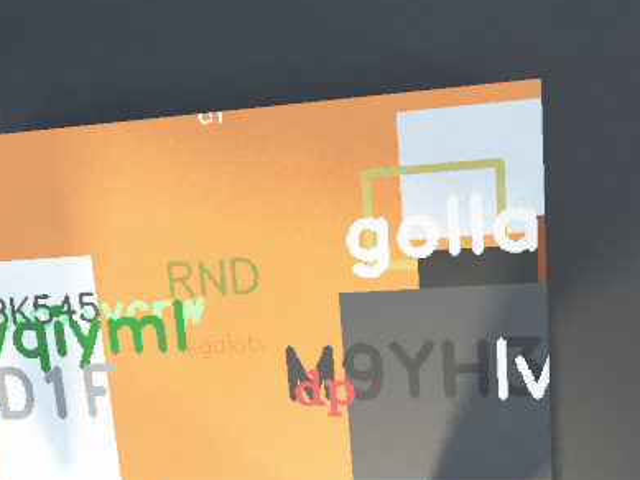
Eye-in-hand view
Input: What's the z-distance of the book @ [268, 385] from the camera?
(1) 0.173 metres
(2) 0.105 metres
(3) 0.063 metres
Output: 1
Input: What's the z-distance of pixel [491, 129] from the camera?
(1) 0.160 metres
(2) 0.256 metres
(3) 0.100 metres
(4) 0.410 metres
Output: 1
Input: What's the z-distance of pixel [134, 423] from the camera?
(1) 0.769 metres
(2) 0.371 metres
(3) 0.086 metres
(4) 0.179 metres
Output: 4
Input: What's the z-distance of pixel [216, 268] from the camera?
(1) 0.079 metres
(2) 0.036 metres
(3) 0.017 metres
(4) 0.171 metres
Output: 4
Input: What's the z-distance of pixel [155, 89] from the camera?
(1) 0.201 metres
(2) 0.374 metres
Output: 1
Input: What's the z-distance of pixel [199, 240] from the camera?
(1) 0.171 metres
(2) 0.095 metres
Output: 1
